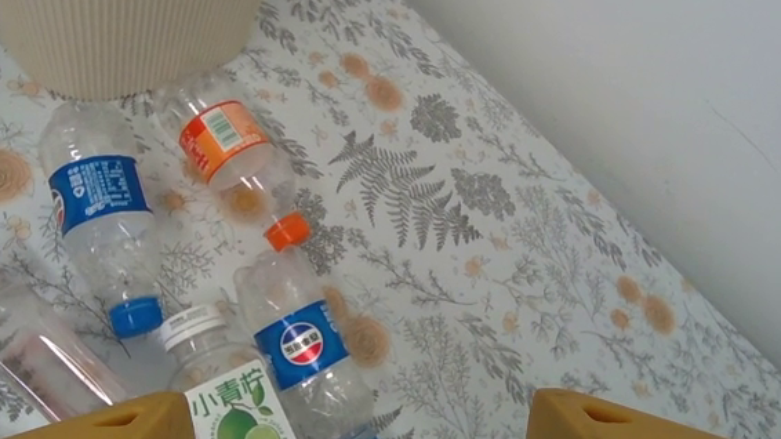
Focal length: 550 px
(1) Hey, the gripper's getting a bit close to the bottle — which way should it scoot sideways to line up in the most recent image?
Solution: left
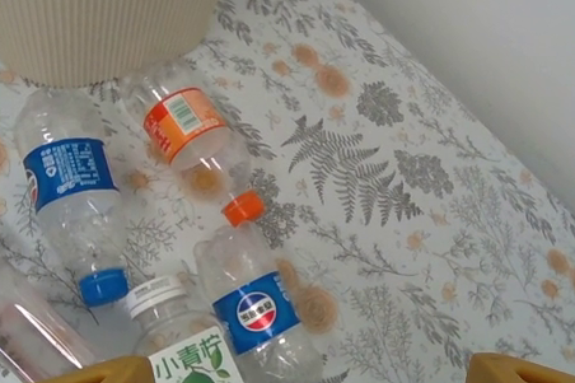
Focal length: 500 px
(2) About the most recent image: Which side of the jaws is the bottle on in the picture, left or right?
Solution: left
